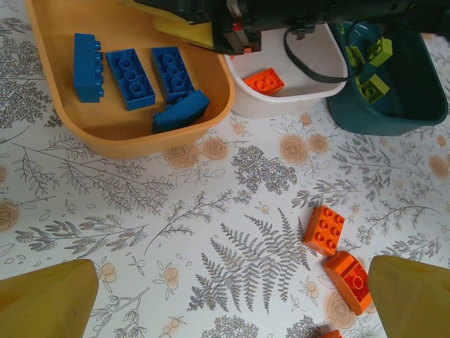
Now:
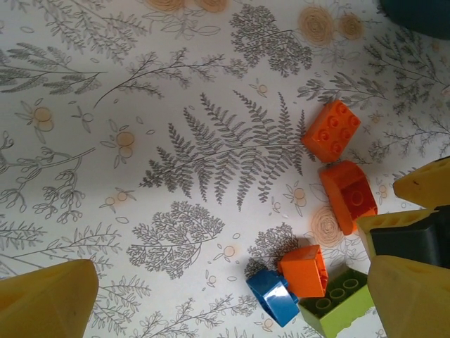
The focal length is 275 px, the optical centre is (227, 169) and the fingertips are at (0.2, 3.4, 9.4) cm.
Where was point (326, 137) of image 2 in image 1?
[322, 239]
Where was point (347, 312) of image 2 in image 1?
out of view
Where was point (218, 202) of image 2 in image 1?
[250, 310]
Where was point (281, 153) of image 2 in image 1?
[290, 256]
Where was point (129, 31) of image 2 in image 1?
[161, 188]
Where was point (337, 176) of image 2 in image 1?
[337, 266]
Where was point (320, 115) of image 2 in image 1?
[313, 217]
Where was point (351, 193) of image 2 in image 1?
[352, 279]
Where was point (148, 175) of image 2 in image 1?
[192, 300]
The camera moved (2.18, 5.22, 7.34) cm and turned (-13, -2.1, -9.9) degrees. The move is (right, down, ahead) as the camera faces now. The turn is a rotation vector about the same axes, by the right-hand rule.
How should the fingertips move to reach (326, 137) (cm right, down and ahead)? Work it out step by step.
Same point in image 1: (322, 239)
Lens distortion: small
With the camera's turn undone = (322, 239) rotated by (13, 2.1, 9.9) degrees = (322, 192)
Shift in y = 192 - 137 = 55 px
Pixels from centre = 192 - 169 = 23 px
Depth = (focal length * move down - pixels from centre * move ahead) / shift = (275 * 5.22 - 23 * 7.34) / 55 = (1435.5 - 168.82) / 55 = 1266.68 / 55 = 23.0 cm
Right of the camera = (x - centre x) * depth / focal length = (326 - 227) * 23.0 / 275 = 8.3 cm
Down from the camera = (y - centre y) * depth / focal length = (137 - 169) * 23.0 / 275 = -2.7 cm
From the fingertips = (right, down, depth) - fingertips = (8.3, -2.7, 23.0) - (0.2, 3.4, 9.4) = (8.1, -6.1, 13.6) cm
Would closing now pinch that exact spot? no
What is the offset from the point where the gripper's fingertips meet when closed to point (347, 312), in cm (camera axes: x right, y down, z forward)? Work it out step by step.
Same point in image 1: out of view, so can't triangulate
Depth ≈ 22.1 cm
Right of the camera ≈ 9.8 cm
Down from the camera ≈ 11.6 cm
From the fingertips = (right, down, depth) - fingertips = (9.8, 11.6, 22.1) - (0.2, 3.4, 9.4) = (9.6, 8.2, 12.7) cm
Would closing now pinch that exact spot? no
